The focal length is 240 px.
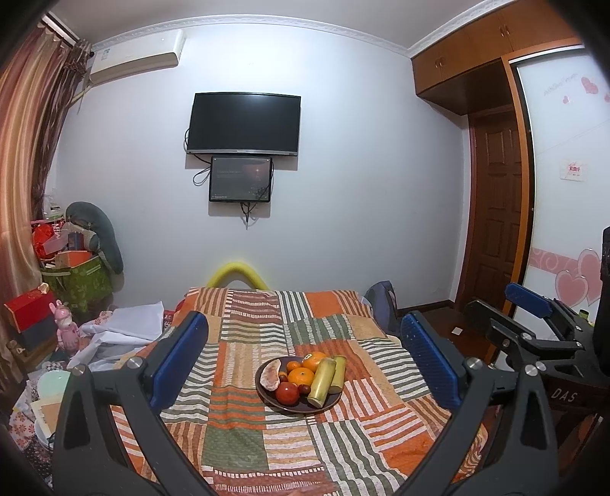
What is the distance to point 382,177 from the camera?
1692 mm

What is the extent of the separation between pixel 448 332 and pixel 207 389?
6.435 feet

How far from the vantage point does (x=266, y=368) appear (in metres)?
0.479

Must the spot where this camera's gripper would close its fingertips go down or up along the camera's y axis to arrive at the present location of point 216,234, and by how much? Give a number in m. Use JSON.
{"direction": "up", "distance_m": 0.111}

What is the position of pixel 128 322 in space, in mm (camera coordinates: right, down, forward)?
(-752, 324, 740)

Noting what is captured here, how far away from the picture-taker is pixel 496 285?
1.564 m

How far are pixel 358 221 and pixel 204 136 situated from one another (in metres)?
1.234

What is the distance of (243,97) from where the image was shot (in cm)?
127.6

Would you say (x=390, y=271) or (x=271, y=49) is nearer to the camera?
(x=271, y=49)

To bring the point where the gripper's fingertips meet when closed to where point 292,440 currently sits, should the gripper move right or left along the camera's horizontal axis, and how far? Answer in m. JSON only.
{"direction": "left", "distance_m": 0.023}

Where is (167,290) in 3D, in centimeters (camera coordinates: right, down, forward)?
(-99.5, 31.6, 145.7)

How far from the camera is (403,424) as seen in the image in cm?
33.9

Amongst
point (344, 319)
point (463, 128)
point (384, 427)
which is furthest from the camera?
point (463, 128)

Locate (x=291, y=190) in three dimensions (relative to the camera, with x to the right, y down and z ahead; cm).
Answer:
(-10.2, -37.5, 155.0)

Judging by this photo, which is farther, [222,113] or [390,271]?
[390,271]

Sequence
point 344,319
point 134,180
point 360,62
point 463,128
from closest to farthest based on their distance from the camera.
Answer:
point 344,319 < point 134,180 < point 360,62 < point 463,128

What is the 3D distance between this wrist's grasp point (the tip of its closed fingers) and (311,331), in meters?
0.615

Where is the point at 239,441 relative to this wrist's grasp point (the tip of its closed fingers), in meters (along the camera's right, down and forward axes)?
(-0.116, 0.306, 0.161)

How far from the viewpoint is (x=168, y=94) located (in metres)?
1.196

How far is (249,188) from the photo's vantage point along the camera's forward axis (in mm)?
1406

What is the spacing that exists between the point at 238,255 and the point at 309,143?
913mm

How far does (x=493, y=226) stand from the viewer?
161.0 centimetres

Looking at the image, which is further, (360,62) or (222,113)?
(360,62)

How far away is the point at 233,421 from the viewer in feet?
1.088

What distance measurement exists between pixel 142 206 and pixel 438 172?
95.22 inches

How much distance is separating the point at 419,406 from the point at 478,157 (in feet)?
7.468

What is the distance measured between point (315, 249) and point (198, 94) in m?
1.376
